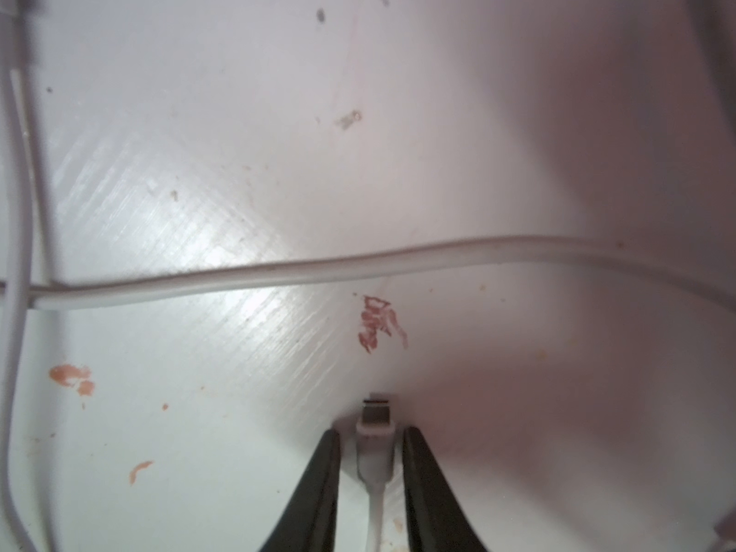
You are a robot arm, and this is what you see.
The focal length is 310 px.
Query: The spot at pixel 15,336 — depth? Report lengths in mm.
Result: about 88mm
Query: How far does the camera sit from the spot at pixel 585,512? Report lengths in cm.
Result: about 10.5cm
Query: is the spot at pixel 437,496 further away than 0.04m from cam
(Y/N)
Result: Y
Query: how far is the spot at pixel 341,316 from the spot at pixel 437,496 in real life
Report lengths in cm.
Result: about 4.5cm
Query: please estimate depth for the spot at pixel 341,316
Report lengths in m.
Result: about 0.087m
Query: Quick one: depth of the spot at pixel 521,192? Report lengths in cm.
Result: about 7.7cm
